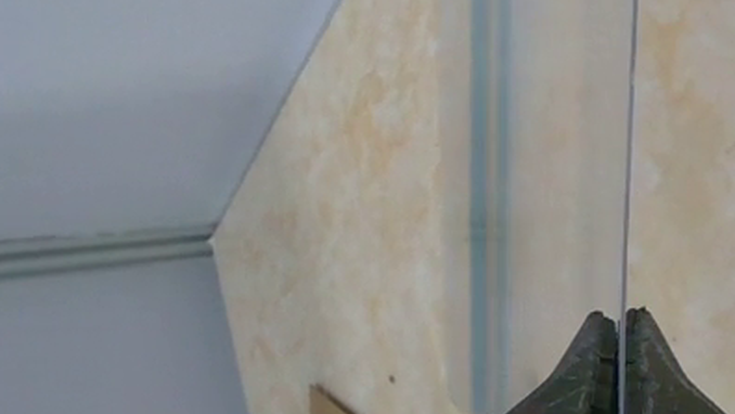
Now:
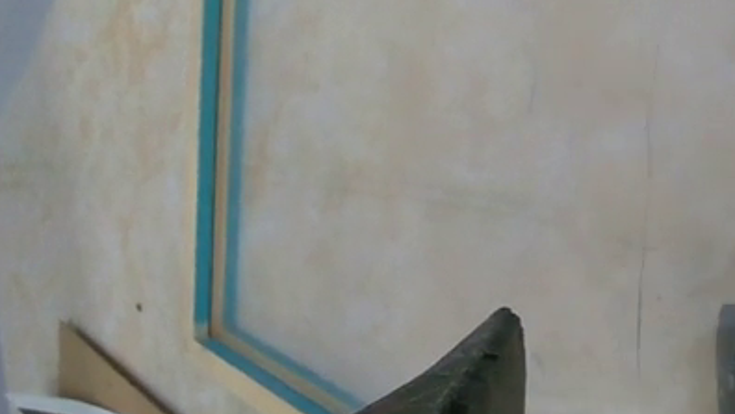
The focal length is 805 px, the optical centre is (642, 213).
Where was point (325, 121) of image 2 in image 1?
[593, 225]
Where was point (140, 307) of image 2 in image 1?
[393, 379]
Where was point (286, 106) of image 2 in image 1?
[548, 208]
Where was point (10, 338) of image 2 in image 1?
[255, 394]
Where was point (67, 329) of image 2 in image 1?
[317, 392]
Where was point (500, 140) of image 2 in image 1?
out of view
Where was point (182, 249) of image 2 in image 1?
[437, 330]
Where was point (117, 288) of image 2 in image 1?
[368, 360]
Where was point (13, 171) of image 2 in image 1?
[250, 245]
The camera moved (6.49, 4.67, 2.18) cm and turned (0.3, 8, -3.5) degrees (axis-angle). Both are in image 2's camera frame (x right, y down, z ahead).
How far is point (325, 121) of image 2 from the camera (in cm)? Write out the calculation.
Same point in image 1: (593, 225)
Lens distortion: small
Without the rotation = (593, 225) rotated by (-0.3, -8, 3.5) degrees = (478, 223)
Disparity in x = 478 - 325 = 153 px
Pixels from centre = 478 - 642 = -164 px
Depth = (focal length * move right - pixels from centre * move ahead) / disparity = (805 * 6.49 - (-164) * 2.18) / 153 = (5224.45 - (-357.52)) / 153 = 5581.97 / 153 = 36.5 cm
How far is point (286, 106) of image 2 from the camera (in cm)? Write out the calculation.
Same point in image 1: (548, 208)
Lens distortion: small
Without the rotation = (548, 208) rotated by (-0.3, -8, 3.5) degrees = (432, 203)
Disparity in x = 432 - 286 = 146 px
Pixels from centre = 432 - 642 = -210 px
Depth = (focal length * move right - pixels from centre * move ahead) / disparity = (805 * 6.49 - (-210) * 2.18) / 146 = (5224.45 - (-457.8)) / 146 = 5682.25 / 146 = 38.9 cm
